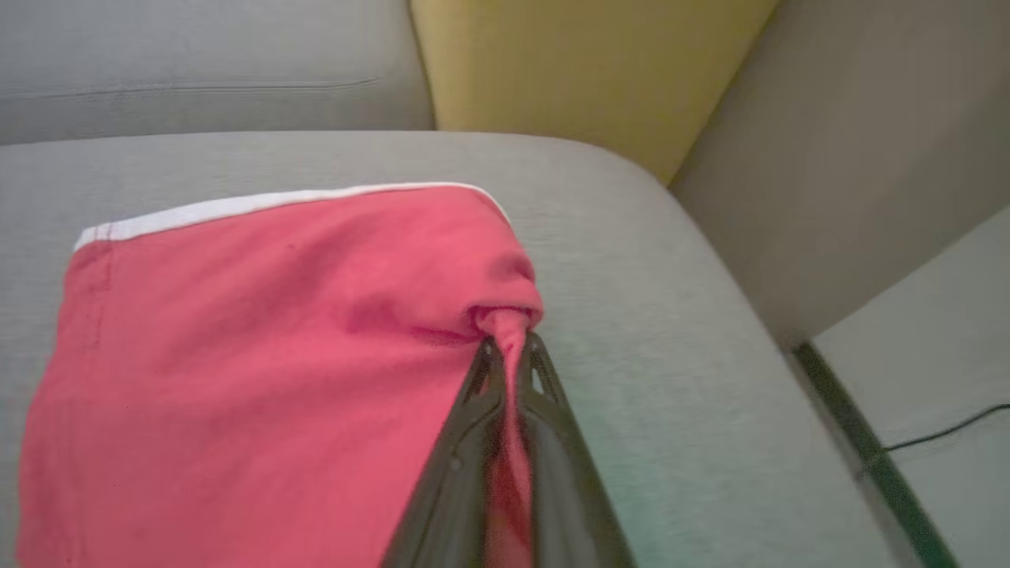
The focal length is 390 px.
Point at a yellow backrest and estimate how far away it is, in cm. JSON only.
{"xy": [569, 70], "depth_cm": 34.5}
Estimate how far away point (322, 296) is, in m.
0.17
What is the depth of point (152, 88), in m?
0.33
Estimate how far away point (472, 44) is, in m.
0.35
